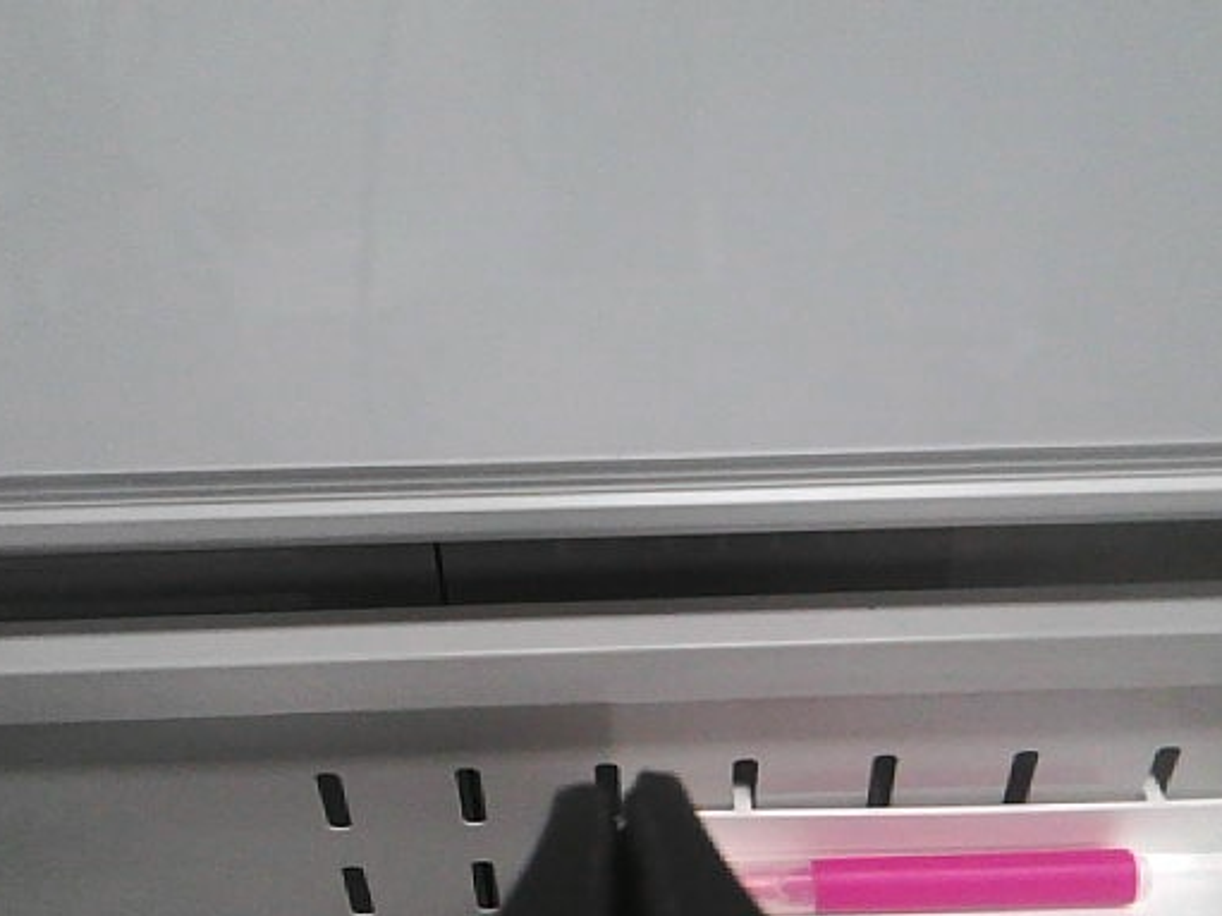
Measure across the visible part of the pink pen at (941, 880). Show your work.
Physical span ≈ 1.6 cm
Edge pixels: (941, 855), (943, 912)
Span in the image = √((943 - 941)² + (912 - 855)²) = 57 px
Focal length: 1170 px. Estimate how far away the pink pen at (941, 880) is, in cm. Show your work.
Depth = focal length · physical span / span in the image = 1170 · 1.6 / 57 = 32.8 cm
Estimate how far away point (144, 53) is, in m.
0.22
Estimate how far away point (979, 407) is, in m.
0.27
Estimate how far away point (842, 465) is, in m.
0.28
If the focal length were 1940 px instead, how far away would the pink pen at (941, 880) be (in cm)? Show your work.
Depth = focal length · physical span / span in the image = 1940 · 1.6 / 57 = 54.5 cm
